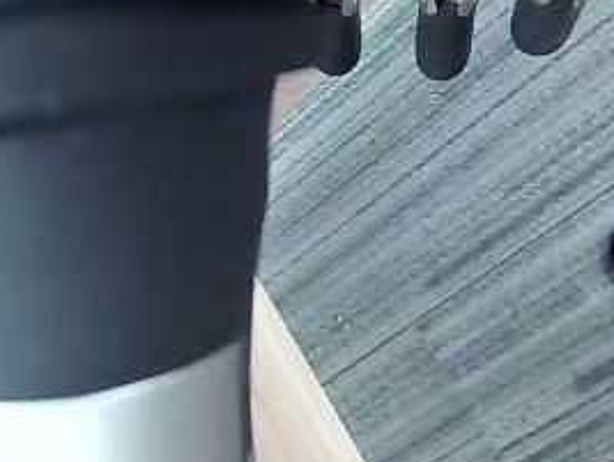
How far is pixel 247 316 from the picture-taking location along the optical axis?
5.9 centimetres

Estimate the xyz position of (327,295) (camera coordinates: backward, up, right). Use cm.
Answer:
(-66.6, -6.2, 2.0)

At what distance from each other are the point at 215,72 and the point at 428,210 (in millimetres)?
584

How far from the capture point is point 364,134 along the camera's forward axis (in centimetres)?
64.5

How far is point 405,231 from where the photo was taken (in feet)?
2.063

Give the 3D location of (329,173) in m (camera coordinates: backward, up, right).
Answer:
(-0.662, 0.056, 0.022)

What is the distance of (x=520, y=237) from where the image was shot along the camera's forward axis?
0.582 metres

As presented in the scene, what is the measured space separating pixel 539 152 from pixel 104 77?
573mm

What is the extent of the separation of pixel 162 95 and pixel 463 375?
0.597 metres

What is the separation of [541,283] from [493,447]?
15.0 centimetres

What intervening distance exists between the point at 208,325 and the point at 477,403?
1.932ft

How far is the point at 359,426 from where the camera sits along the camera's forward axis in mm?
652

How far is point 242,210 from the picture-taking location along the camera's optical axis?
5.4 cm

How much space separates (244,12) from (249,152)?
0.41 inches

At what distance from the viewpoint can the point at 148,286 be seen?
4.9cm

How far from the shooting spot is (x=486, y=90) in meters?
0.593

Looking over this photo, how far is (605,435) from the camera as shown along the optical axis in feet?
1.821

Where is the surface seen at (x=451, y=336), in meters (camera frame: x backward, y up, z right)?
(-0.611, -0.095, 0.129)
